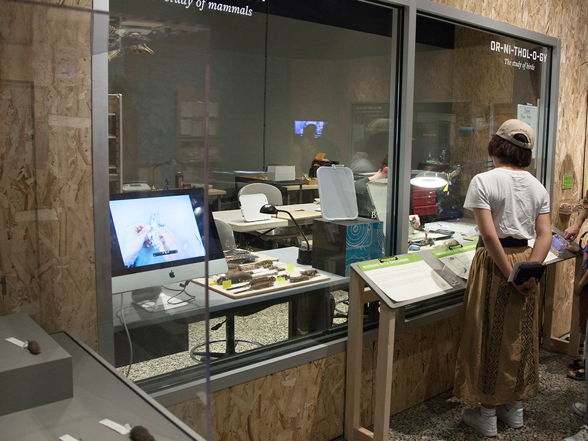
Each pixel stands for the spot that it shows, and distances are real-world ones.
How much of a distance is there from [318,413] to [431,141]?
164 centimetres

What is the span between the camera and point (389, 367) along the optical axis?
8.26 ft

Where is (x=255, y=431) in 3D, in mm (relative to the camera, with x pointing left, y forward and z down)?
(165, 2540, 925)

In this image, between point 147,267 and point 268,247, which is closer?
point 147,267

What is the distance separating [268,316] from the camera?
267cm

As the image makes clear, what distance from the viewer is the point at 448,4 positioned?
3143 mm

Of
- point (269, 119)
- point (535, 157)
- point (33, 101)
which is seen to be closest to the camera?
point (33, 101)

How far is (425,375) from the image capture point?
3.27m

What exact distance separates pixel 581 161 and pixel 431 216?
5.98 ft

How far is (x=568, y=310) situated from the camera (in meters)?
4.44

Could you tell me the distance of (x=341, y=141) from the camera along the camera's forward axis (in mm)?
3048

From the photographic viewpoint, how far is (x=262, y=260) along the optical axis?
294cm

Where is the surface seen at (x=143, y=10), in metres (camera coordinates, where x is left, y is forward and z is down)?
(0.50, 1.98, -0.70)

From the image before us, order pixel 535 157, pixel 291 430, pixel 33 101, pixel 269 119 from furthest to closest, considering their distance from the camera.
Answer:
pixel 535 157
pixel 269 119
pixel 291 430
pixel 33 101

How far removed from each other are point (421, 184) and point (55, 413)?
2.36m

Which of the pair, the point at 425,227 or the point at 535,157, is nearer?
the point at 425,227

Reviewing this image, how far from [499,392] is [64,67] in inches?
92.5

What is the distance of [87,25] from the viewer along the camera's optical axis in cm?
159

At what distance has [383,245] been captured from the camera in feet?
10.3

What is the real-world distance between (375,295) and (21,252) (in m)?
1.66

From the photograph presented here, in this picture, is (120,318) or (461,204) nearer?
(120,318)

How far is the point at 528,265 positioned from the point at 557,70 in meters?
2.00

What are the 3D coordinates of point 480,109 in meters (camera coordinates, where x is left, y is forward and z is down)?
(-1.20, 3.60, -0.72)
